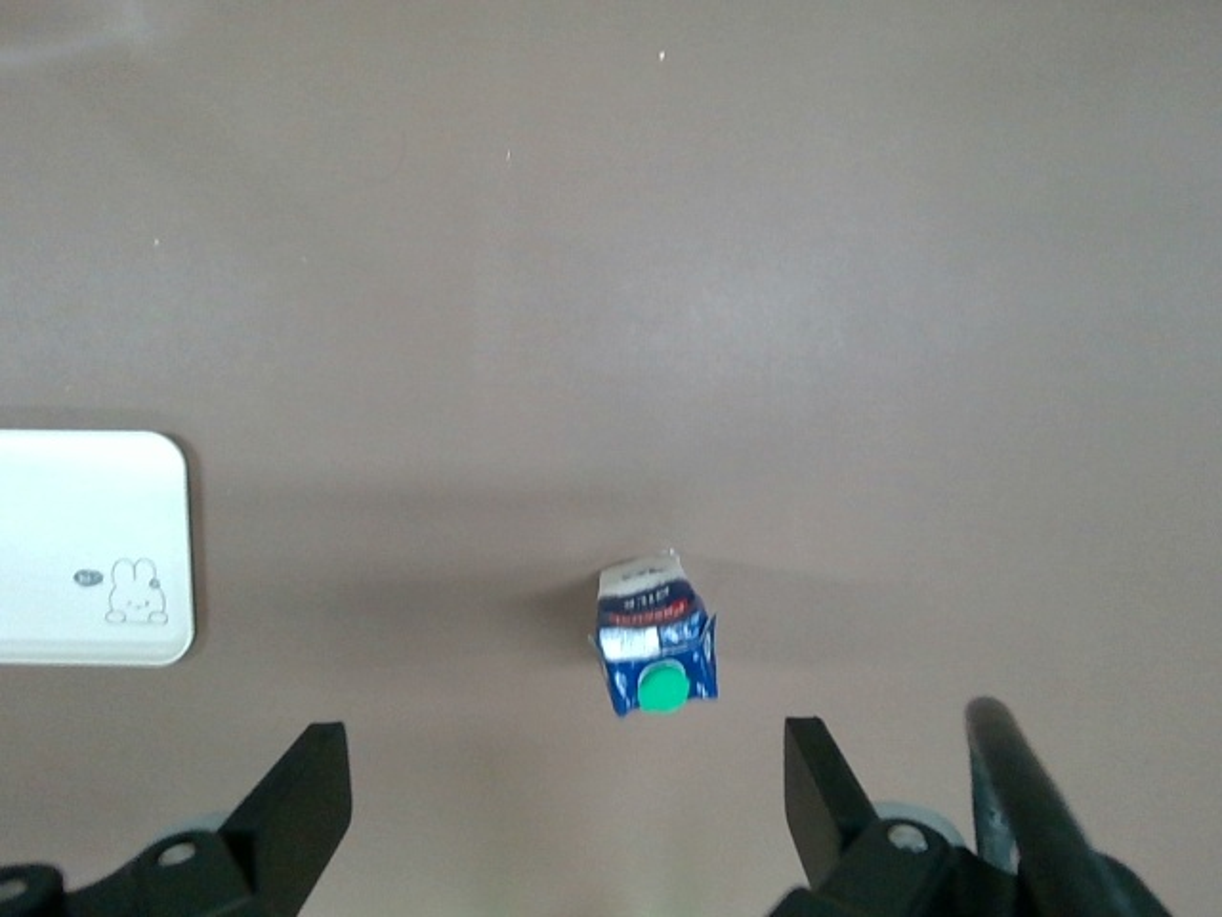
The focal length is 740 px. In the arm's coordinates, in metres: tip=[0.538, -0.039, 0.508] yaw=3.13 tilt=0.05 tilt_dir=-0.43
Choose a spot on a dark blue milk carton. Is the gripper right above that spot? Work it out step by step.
Dark blue milk carton: at (655, 635)
Going straight down, the gripper lands at: (624, 473)
Gap right in the image ~ 0.025 m
Gap up in the image ~ -0.088 m
Image right, in the arm's axes = (cos(yaw), sin(yaw)) = (cos(3.13), sin(3.13)) = (-1.000, 0.012)
Image up, in the arm's axes = (-sin(yaw), cos(yaw)) = (-0.012, -1.000)
Move = gap right * image right + gap up * image up = 0.025 * (-1.000, 0.012) + (-0.088) * (-0.012, -1.000) = (-0.024, 0.088) m
Goal = tip + move = (0.538, -0.039) + (-0.024, 0.088) = (0.514, 0.049) m
Length of the move = sqrt((-0.024)**2 + 0.088**2) = 0.091 m
Lined up (within 0.02 m)? 0.091 >= 0.02, so no
